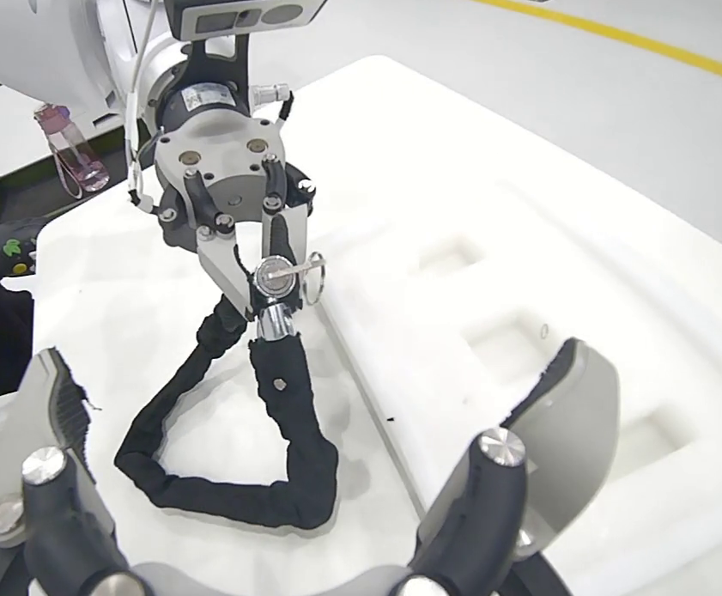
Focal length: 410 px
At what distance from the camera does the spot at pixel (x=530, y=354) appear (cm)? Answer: 29.8
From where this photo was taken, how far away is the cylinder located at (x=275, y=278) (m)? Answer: 0.178
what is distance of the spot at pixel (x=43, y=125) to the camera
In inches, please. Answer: 34.3
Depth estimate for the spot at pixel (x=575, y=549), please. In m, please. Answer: 0.210
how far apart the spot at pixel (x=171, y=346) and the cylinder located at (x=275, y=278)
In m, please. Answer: 0.251
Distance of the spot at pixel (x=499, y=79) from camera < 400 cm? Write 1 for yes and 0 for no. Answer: 1
